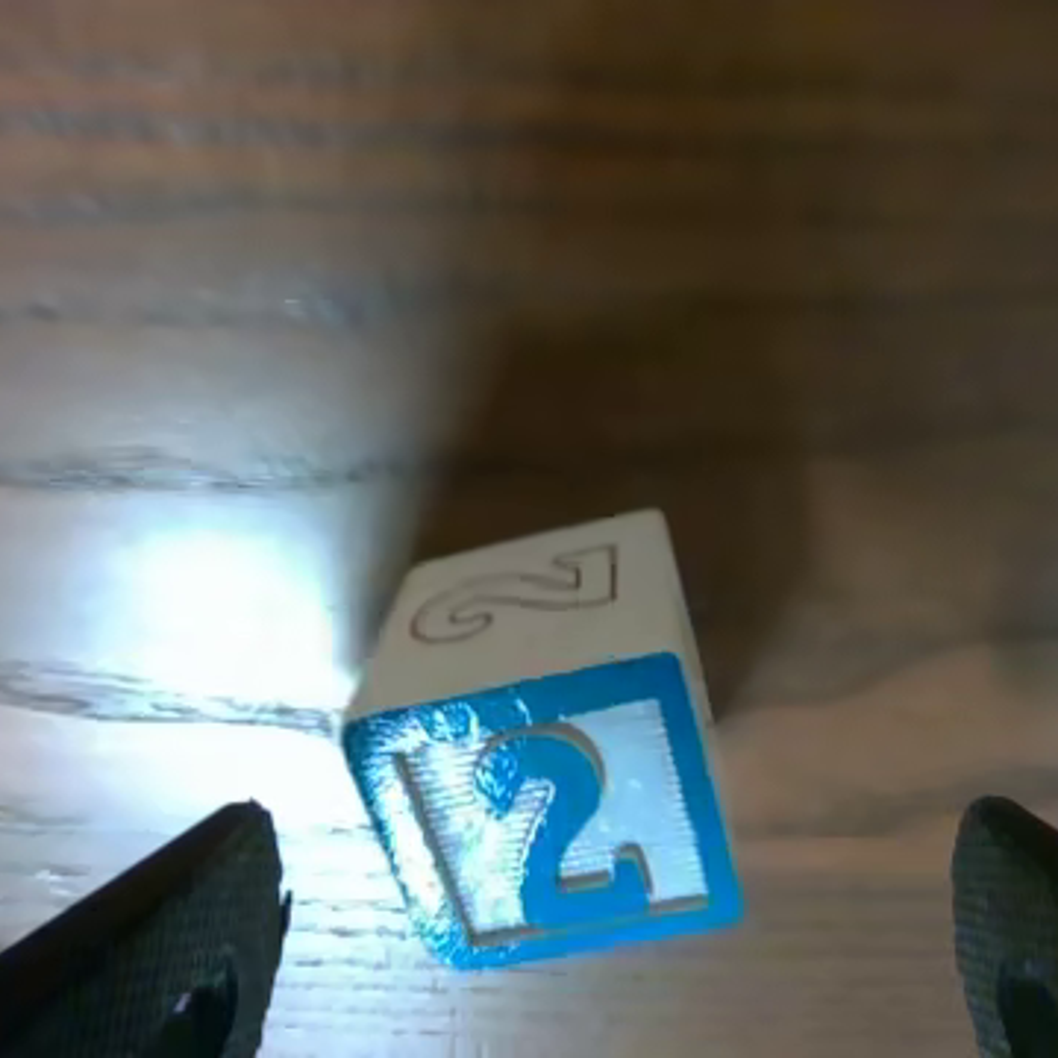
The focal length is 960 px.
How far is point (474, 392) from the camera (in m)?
0.100
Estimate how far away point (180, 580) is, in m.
0.108
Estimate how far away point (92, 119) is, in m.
0.090
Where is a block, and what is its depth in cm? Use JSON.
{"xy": [527, 718], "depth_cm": 7.9}
